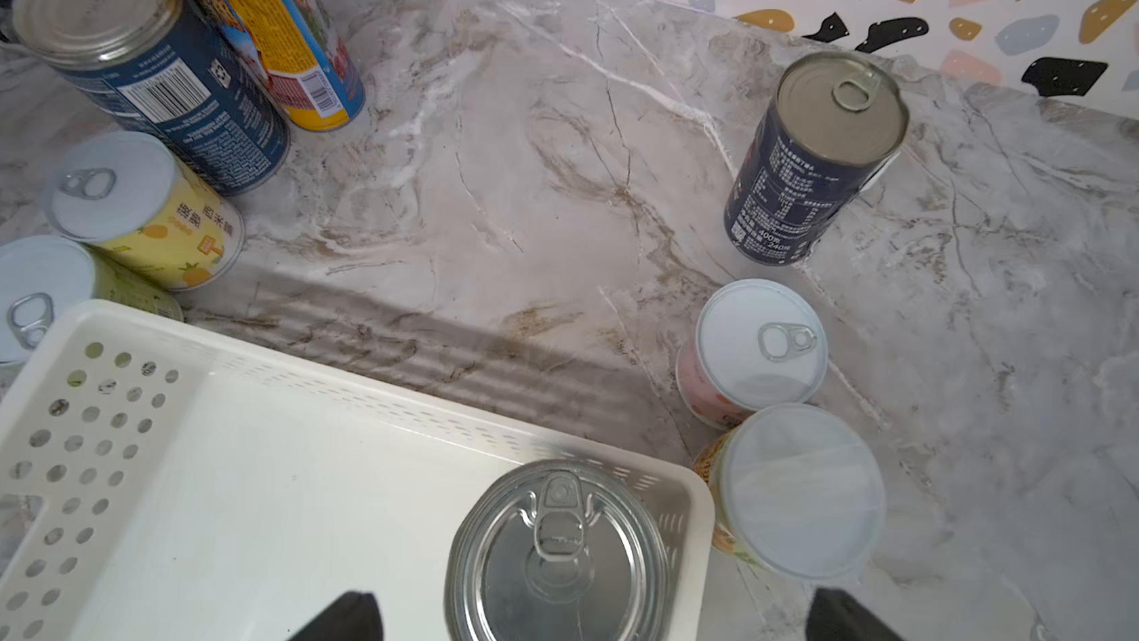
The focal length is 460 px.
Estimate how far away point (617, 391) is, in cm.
31.0
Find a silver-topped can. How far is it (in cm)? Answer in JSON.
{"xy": [558, 569], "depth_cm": 17.7}
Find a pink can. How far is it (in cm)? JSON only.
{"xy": [752, 360], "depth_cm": 25.7}
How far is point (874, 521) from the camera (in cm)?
20.7
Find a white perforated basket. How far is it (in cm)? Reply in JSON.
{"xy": [192, 481], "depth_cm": 28.2}
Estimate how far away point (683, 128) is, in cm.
37.9
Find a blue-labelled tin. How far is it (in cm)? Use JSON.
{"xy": [830, 133], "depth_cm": 25.0}
